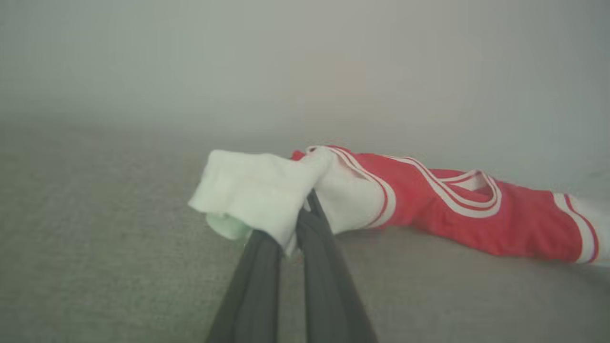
### Can you tell how far the garment at (453,210) is from the camera? Give it in centimetres.
21.6

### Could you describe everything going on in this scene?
A red and white piece of clothing with striped trim lies stretched across a plain grey surface. The dark fingers of a gripper reach in from the bottom, at the white end of the cloth. The background is a plain, hazy pale grey.

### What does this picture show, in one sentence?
A gripper is at the white end of a red and white garment on a grey surface.

### i need the depth for pixel (153,225)
Give it in centimetres.
15.2

### If you measured from the camera, how much farther would pixel (401,238) be than pixel (357,268)? Give it in centimetres.
4.1

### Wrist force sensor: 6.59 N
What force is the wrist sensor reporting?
6.59 N

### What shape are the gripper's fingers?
Long and narrow

